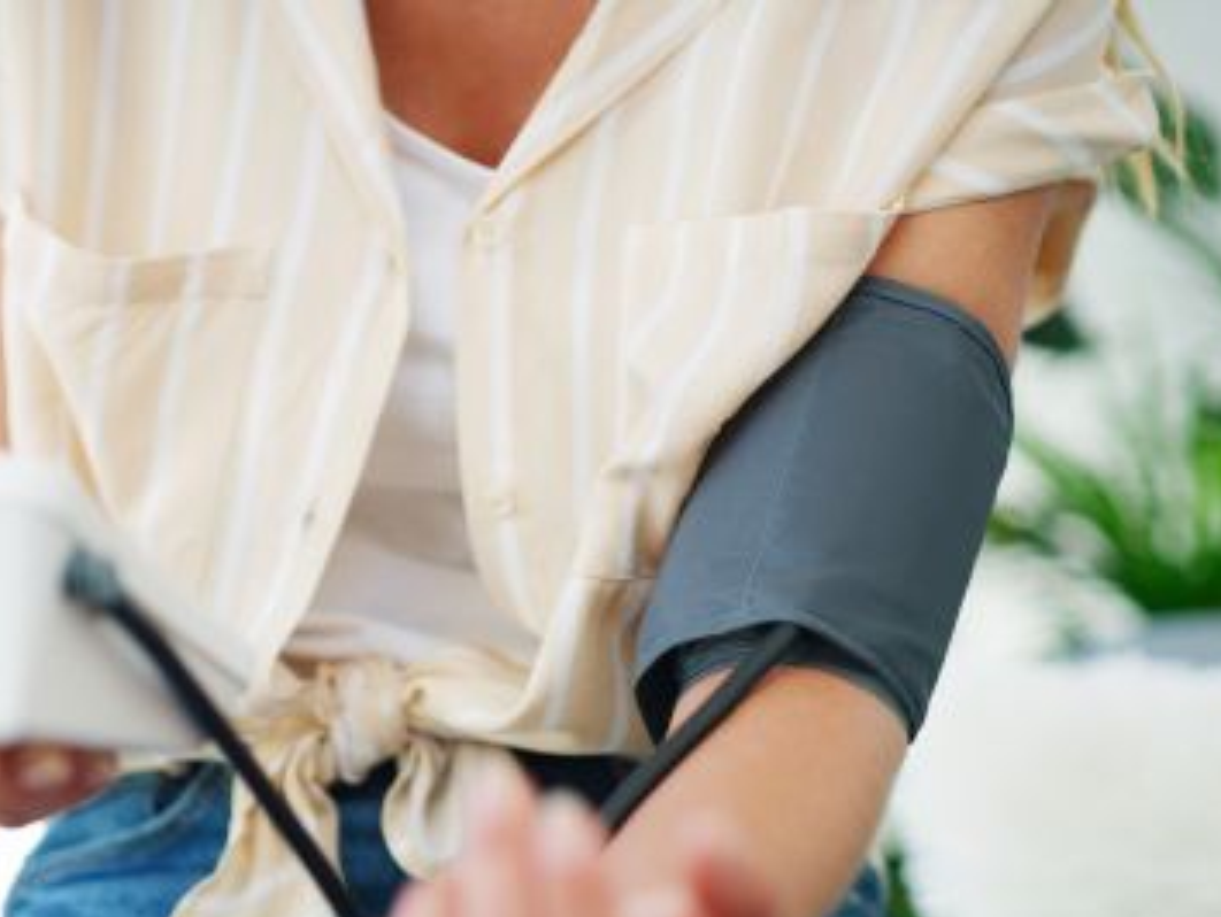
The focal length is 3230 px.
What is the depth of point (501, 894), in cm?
77.2
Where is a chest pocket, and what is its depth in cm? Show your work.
Pixel: (143, 374)
Edges: (101, 253), (205, 567)
Span in pixels = √((205 − 101)² + (567 − 253)²) = 331 px
Actual span ≈ 12.8 cm
Distance = focal length × actual span / span in pixels = 3230 × 12.8 / 331 = 124.9 cm
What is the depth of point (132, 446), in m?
1.261
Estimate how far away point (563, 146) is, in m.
1.207
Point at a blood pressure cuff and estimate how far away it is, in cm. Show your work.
Pixel: (839, 508)
Edges: (657, 739), (970, 315)
Span in pixels = √((970 − 657)² + (739 − 315)²) = 527 px
Actual span ≈ 17.7 cm
Distance = focal length × actual span / span in pixels = 3230 × 17.7 / 527 = 108.5 cm
